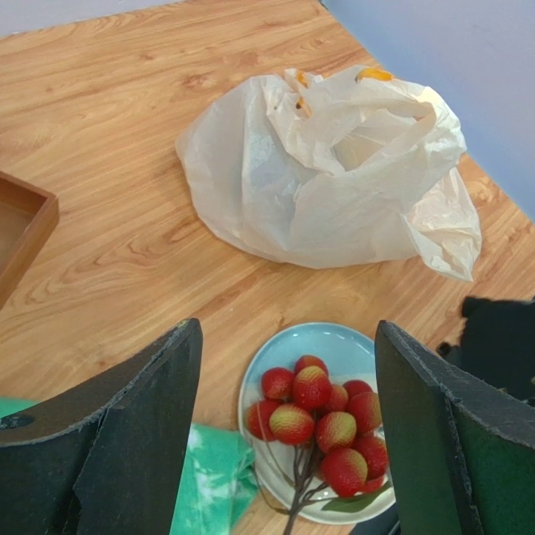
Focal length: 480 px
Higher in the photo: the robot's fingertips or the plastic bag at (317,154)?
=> The plastic bag at (317,154)
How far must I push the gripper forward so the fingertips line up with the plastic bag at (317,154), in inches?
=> Roughly 9.9 in
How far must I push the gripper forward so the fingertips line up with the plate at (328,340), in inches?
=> Roughly 8.5 in
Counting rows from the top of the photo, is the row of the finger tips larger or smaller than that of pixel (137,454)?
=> Smaller
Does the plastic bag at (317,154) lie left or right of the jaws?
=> Right
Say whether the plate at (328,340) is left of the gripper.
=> Nope
